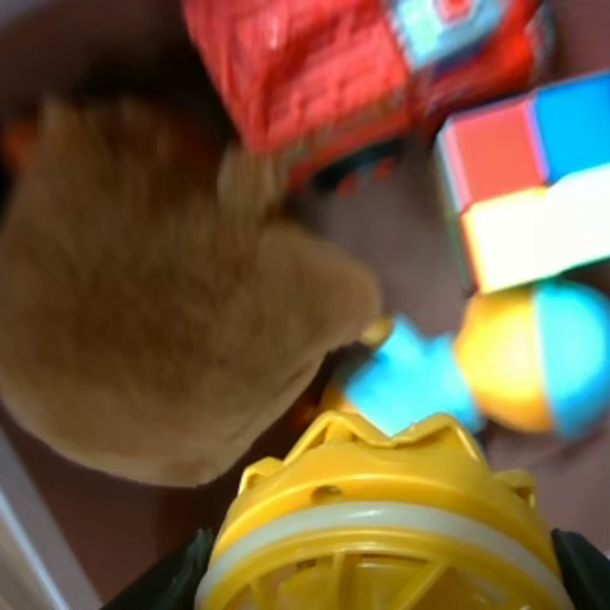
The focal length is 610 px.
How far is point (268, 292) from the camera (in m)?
0.154
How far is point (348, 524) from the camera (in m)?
0.071
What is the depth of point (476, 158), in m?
0.172
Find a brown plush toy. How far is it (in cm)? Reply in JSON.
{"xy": [169, 307], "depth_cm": 14.6}
